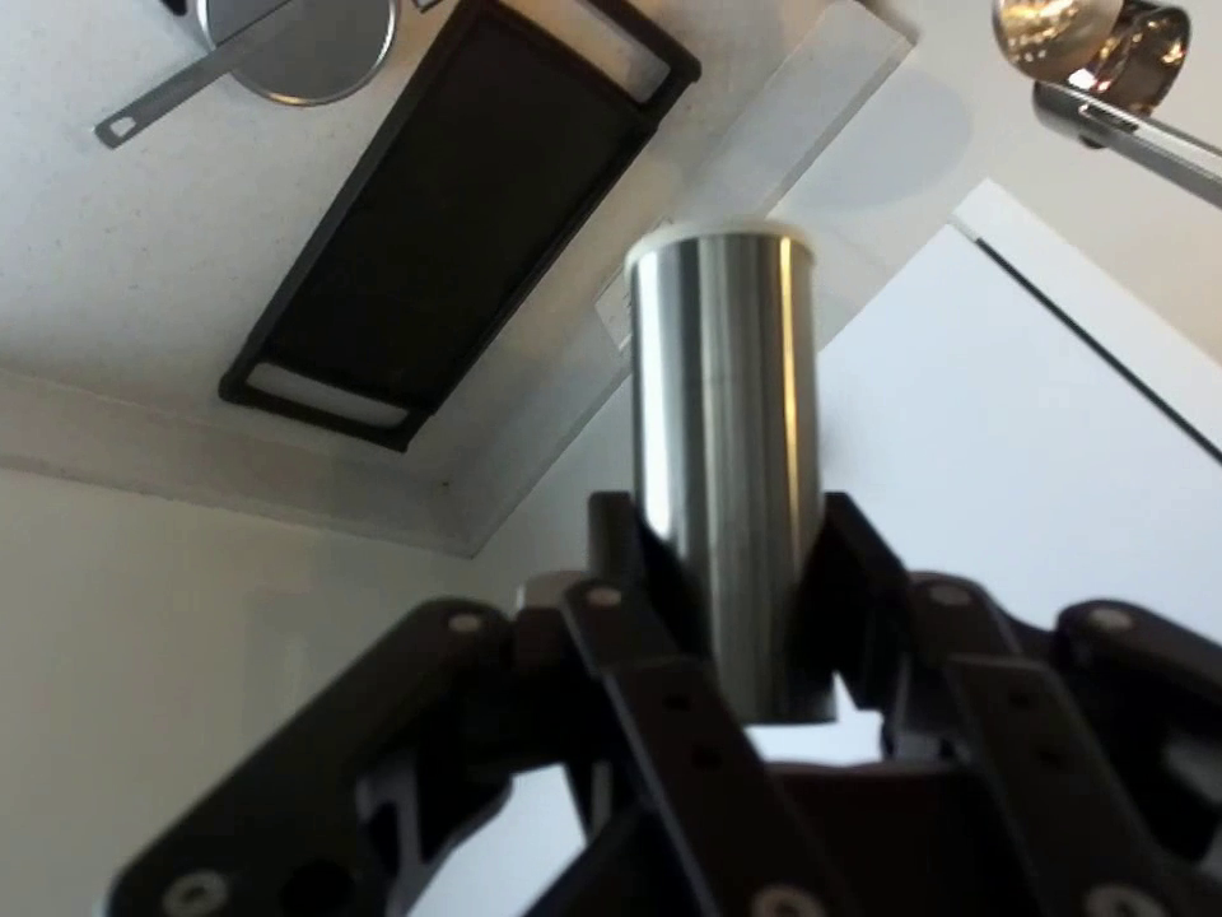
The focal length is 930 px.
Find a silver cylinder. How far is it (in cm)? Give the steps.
Location: (728, 492)
Edges: (635, 477), (817, 469)
Size in the image = √((817 - 635)² + (477 - 469)²) = 182 px
Physical size ≈ 2.9 cm
Depth = focal length · physical size / size in the image = 930 · 2.9 / 182 = 14.8 cm
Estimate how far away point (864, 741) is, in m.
0.366
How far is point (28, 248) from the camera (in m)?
0.780
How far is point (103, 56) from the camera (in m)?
0.698
